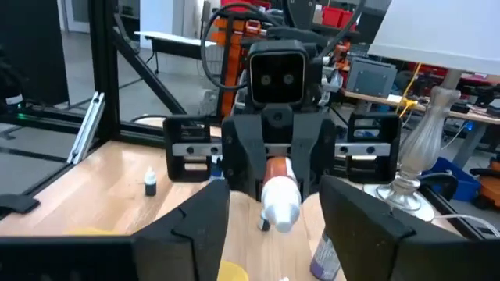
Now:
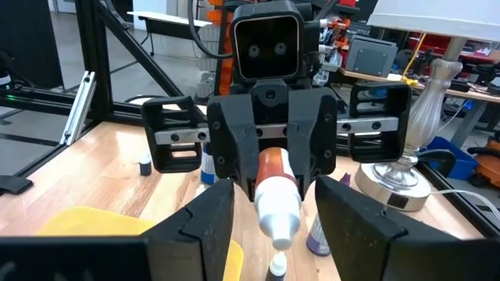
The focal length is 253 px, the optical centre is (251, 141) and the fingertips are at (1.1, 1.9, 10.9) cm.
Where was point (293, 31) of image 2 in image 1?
[300, 65]
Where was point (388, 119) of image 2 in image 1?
[381, 145]
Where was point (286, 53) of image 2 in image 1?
[293, 83]
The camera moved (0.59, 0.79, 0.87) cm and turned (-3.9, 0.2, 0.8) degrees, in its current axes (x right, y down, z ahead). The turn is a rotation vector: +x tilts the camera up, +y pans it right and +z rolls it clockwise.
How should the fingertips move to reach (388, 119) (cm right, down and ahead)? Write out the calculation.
In image 1: (381, 145)
Lens distortion: small
Corrected for the turn = (381, 145) rotated by (3.9, -0.2, -0.8) degrees = (380, 126)
Shift in x = 380 - 388 = -8 px, too small to triangulate
Depth by eye: about 17.7 cm
Right of the camera = (x - centre x) * depth / focal length = (388 - 251) * 17.7 / 253 = 9.6 cm
Down from the camera = (y - centre y) * depth / focal length = (119 - 141) * 17.7 / 253 = -1.5 cm
From the fingertips = (right, down, depth) - fingertips = (9.6, -1.5, 17.7) - (1.1, 1.9, 10.9) = (8.5, -3.4, 6.8) cm
Would closing now pinch that exact spot? no
